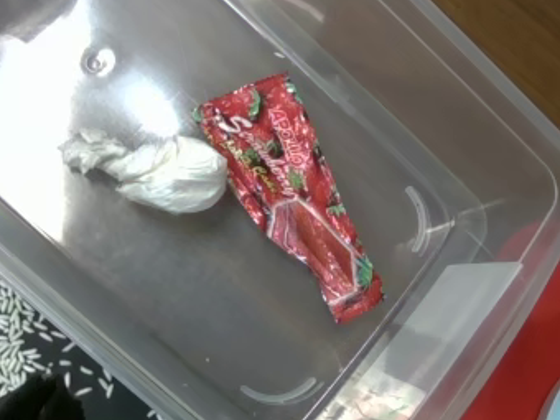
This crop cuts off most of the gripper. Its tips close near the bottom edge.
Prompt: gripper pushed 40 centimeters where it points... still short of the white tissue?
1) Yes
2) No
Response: 2)

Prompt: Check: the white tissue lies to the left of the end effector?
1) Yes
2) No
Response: 1)

